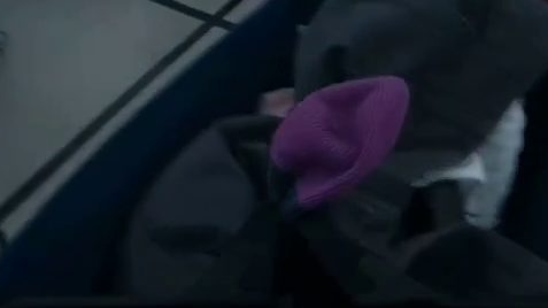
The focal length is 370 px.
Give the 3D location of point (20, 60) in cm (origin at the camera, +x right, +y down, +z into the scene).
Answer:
(-103.9, -38.3, 144.9)

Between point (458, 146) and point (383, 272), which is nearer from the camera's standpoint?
point (383, 272)

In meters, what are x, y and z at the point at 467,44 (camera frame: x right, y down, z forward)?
(0.124, -0.071, 0.246)

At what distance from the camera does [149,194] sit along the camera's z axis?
0.279m

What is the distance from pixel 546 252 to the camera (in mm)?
255

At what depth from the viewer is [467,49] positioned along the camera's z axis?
0.813 ft

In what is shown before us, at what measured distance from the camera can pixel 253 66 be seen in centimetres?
35.4

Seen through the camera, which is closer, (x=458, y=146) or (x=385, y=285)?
(x=385, y=285)

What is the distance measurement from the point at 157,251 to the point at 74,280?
6.1 centimetres

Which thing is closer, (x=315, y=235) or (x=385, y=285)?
(x=385, y=285)

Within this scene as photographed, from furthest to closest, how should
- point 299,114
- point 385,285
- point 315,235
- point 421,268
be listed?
point 421,268 → point 299,114 → point 315,235 → point 385,285

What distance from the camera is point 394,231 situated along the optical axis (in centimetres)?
26.1

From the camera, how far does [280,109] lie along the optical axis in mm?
353

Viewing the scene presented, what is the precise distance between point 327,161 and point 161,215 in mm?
193

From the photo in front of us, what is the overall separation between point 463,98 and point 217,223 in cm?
19.1

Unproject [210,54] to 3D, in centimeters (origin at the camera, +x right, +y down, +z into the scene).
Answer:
(-5.4, -8.4, 31.2)

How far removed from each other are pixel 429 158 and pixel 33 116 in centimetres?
141.1

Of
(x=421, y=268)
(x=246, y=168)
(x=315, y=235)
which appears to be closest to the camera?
(x=315, y=235)

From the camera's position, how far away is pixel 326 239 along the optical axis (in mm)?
81

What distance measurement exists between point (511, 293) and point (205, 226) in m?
0.197

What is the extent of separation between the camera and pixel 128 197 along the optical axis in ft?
0.898

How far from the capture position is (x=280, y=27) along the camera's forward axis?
372 millimetres
